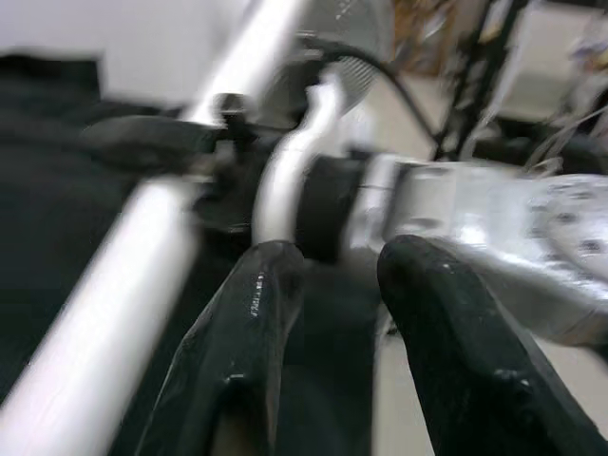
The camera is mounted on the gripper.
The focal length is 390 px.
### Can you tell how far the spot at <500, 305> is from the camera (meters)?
Roughly 0.067 m from the viewpoint.

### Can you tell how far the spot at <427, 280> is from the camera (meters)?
Roughly 0.074 m from the viewpoint.

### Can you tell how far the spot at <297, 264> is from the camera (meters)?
Roughly 0.095 m from the viewpoint.

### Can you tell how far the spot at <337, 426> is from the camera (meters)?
Roughly 0.191 m from the viewpoint.

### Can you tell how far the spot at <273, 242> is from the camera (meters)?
Roughly 0.095 m from the viewpoint.

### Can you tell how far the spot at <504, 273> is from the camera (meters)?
Roughly 0.125 m from the viewpoint.

